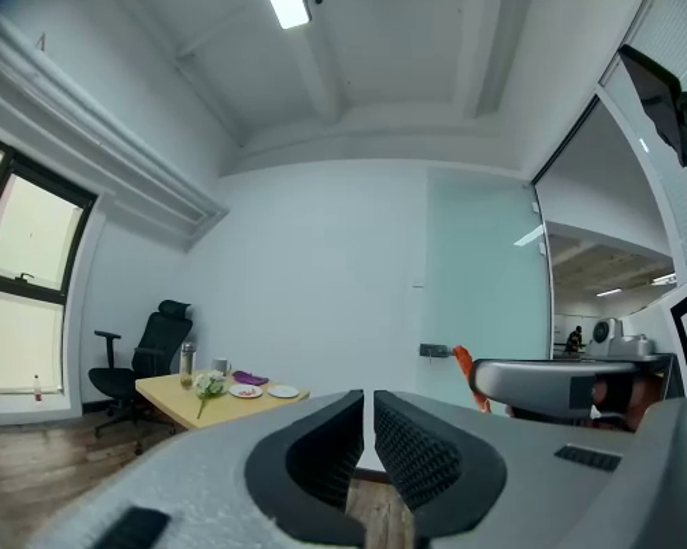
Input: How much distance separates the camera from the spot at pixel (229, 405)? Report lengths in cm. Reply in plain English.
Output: The estimated depth of the spot at pixel (229, 405) from the camera is 68.8 cm.
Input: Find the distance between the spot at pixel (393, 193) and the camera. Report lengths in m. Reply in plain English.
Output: The range from the camera to the spot at pixel (393, 193) is 1.572 m.
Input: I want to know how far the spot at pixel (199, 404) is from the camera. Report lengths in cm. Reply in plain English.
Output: The spot at pixel (199, 404) lies at roughly 63.6 cm from the camera.
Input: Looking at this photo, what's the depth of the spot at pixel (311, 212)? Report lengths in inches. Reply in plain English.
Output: The depth of the spot at pixel (311, 212) is 67.8 in.
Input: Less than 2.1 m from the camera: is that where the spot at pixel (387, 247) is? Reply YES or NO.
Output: YES
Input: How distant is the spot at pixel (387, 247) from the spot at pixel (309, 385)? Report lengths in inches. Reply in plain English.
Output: Measured in 3D, the distance from the spot at pixel (309, 385) to the spot at pixel (387, 247) is 45.4 in.
